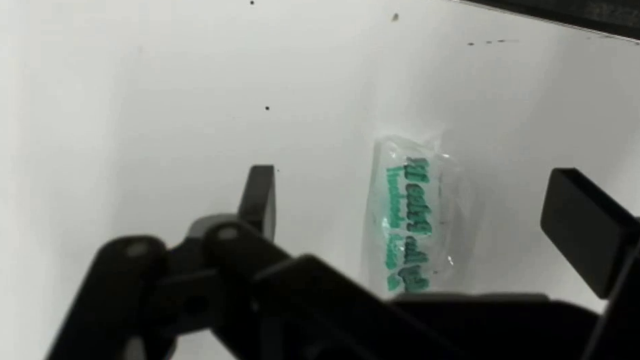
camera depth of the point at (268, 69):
211 mm
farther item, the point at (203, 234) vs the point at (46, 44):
The point at (46, 44)
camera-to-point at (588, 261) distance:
137 mm
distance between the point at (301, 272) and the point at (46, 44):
171 mm
